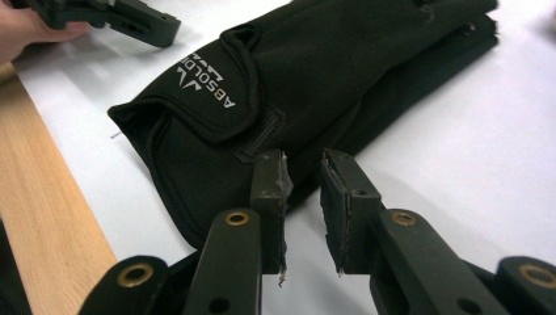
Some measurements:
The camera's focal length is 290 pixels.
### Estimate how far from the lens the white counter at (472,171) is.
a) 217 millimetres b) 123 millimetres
b

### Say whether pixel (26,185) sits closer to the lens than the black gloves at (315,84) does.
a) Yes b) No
b

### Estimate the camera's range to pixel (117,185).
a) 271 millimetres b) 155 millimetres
b

